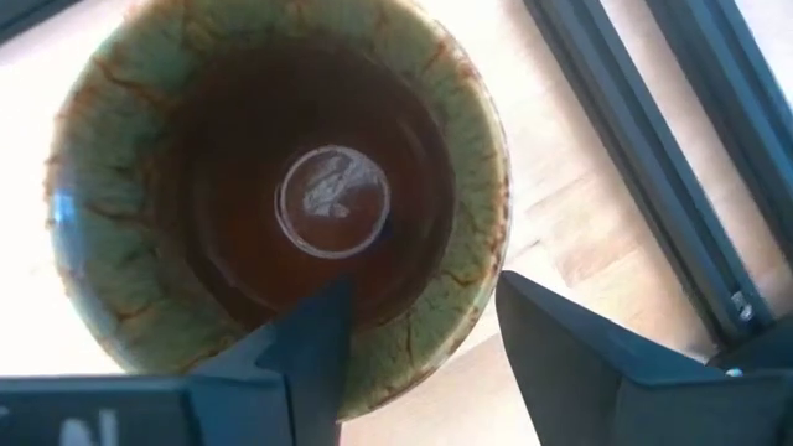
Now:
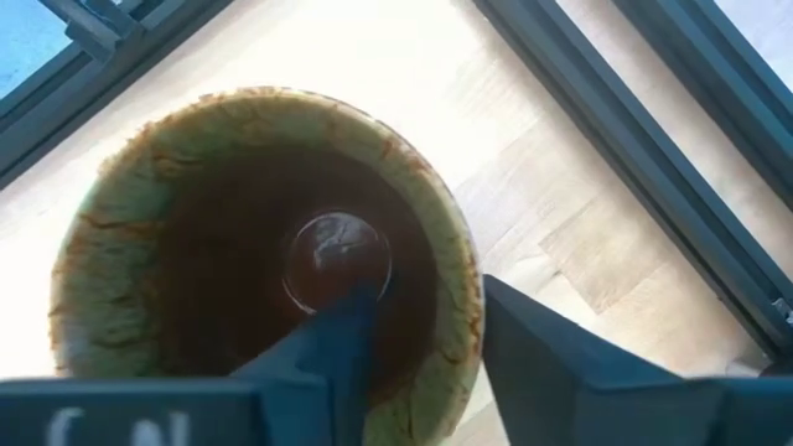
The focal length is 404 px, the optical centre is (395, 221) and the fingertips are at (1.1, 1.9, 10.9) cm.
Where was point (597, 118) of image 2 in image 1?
[604, 96]
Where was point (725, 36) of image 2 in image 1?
[737, 36]
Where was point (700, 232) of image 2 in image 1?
[679, 221]
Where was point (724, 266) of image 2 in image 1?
[694, 257]
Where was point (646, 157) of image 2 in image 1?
[641, 141]
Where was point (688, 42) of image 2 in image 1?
[701, 36]
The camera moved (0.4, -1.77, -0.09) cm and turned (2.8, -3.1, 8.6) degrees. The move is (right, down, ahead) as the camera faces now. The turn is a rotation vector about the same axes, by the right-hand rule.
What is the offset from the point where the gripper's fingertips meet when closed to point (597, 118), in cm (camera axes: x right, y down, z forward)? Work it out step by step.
In image 1: (604, 96)
Lens distortion: small
Without the rotation = (604, 96) rotated by (-2.8, 3.1, -8.6) degrees = (609, 82)
Disparity in y = 82 - 118 = -36 px
Pixels from centre = 82 - 221 = -139 px
Depth = (focal length * move down - pixels from centre * move ahead) / disparity = (404 * (-1.77) - (-139) * (-0.09)) / (-36) = (-715.08 - 12.51) / (-36) = -727.59 / (-36) = 20.2 cm
Right of the camera = (x - centre x) * depth / focal length = (597 - 395) * 20.2 / 404 = 10.1 cm
Down from the camera = (y - centre y) * depth / focal length = (118 - 221) * 20.2 / 404 = -5.1 cm
Offset = (right, down, depth) - fingertips = (10.1, -5.1, 20.2) - (1.1, 1.9, 10.9) = (9.0, -7.0, 9.3) cm
If I closed now, would that point be between the fingertips? no
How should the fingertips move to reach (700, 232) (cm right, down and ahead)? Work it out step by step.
In image 1: (679, 221)
Lens distortion: small
Without the rotation = (679, 221) rotated by (-2.8, 3.1, -8.6) degrees = (711, 195)
Disparity in y = 195 - 232 = -37 px
Pixels from centre = 195 - 221 = -26 px
Depth = (focal length * move down - pixels from centre * move ahead) / disparity = (404 * (-1.77) - (-26) * (-0.09)) / (-37) = (-715.08 - 2.34) / (-37) = -717.42 / (-37) = 19.4 cm
Right of the camera ≈ 14.9 cm
Down from the camera ≈ 0.5 cm
Offset = (right, down, depth) - fingertips = (14.9, 0.5, 19.4) - (1.1, 1.9, 10.9) = (13.8, -1.4, 8.5) cm
If I closed now, would that point be between the fingertips? no
